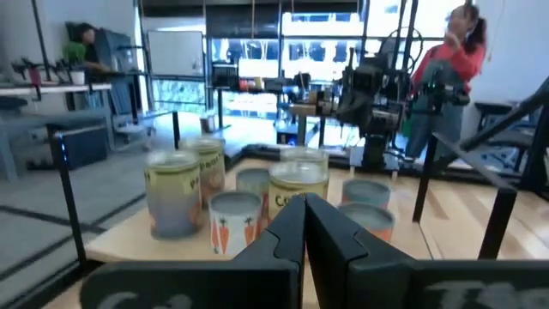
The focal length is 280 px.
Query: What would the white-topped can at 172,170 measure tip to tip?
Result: 105 millimetres
